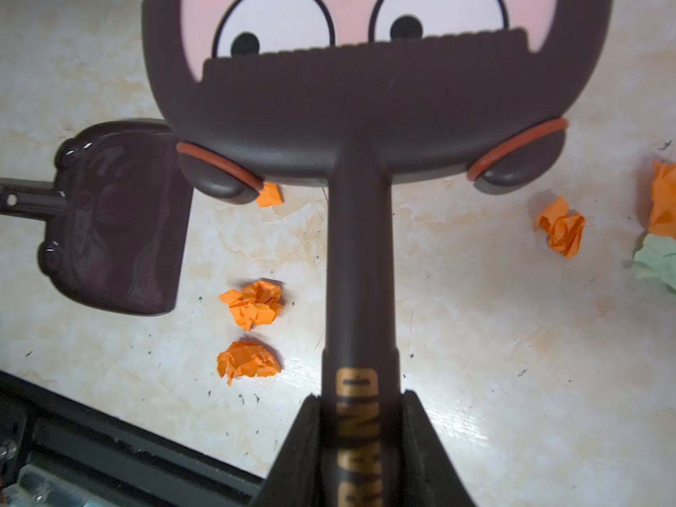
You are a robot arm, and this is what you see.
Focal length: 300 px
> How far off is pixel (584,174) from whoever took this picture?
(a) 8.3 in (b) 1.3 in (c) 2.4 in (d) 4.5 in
(a) 8.3 in
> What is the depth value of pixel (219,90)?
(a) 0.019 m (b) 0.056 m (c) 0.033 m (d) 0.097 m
(d) 0.097 m
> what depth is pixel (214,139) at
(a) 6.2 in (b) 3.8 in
(b) 3.8 in
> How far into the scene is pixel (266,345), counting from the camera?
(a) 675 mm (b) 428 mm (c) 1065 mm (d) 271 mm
(d) 271 mm
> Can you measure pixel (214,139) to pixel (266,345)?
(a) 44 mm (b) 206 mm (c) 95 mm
(b) 206 mm
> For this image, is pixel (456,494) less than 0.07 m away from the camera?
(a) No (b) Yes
(b) Yes
